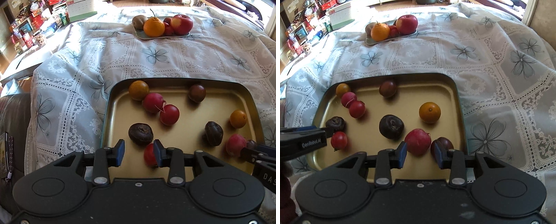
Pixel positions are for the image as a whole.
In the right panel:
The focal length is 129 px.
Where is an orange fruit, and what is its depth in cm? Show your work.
Location: (429, 112)
Edge pixels: (421, 104), (437, 120)
Span in the image = √((437 − 421)² + (120 − 104)²) = 23 px
True span ≈ 3.8 cm
Depth = focal length × true span / span in the image = 129 × 3.8 / 23 = 21.3 cm
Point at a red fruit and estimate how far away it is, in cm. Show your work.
Location: (417, 144)
Edge pixels: (410, 153), (424, 131)
Span in the image = √((424 − 410)² + (153 − 131)²) = 26 px
True span ≈ 4.1 cm
Depth = focal length × true span / span in the image = 129 × 4.1 / 26 = 20.3 cm
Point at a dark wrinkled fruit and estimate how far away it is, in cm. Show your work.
Location: (391, 127)
Edge pixels: (379, 121), (402, 132)
Span in the image = √((402 − 379)² + (132 − 121)²) = 25 px
True span ≈ 4.4 cm
Depth = focal length × true span / span in the image = 129 × 4.4 / 25 = 22.7 cm
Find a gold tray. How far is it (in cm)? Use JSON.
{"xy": [454, 96], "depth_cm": 25.3}
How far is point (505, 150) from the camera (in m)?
0.149
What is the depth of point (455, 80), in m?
0.273
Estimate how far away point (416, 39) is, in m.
0.363
